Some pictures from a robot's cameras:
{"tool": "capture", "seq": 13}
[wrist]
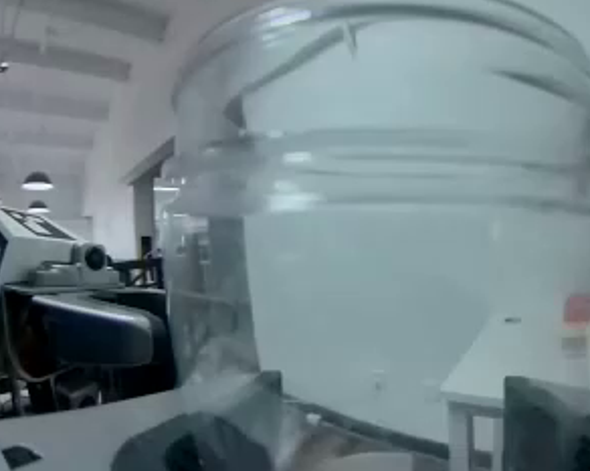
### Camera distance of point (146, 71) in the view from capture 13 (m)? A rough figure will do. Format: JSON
{"result_m": 3.8}

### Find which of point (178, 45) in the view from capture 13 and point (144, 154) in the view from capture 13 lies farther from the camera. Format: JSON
{"result": "point (144, 154) in the view from capture 13"}

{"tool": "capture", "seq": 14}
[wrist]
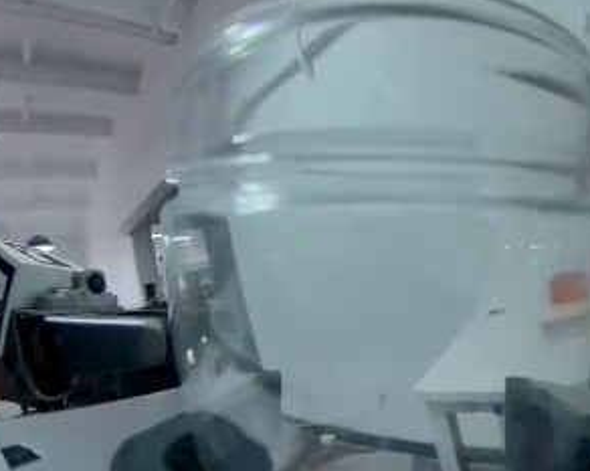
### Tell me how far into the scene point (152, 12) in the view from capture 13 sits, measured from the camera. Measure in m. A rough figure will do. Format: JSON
{"result_m": 3.1}

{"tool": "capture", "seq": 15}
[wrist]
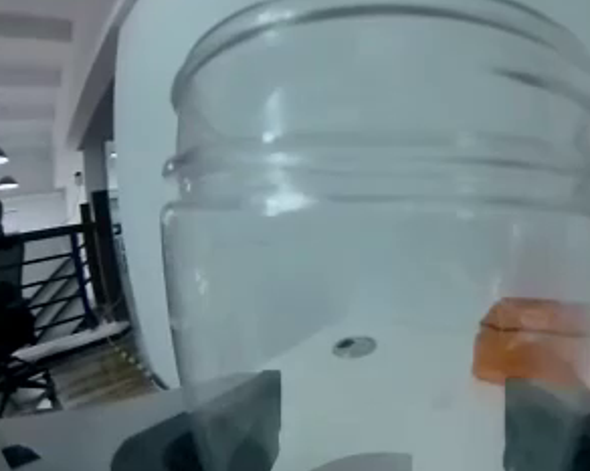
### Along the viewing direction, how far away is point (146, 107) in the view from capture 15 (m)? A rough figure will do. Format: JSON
{"result_m": 1.2}

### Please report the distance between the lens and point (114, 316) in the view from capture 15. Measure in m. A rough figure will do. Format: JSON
{"result_m": 1.6}

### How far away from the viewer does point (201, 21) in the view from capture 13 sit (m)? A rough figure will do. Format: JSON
{"result_m": 2.6}

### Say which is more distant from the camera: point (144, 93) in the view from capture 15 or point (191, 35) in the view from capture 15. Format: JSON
{"result": "point (144, 93) in the view from capture 15"}

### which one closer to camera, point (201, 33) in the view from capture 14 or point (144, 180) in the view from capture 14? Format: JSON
{"result": "point (201, 33) in the view from capture 14"}

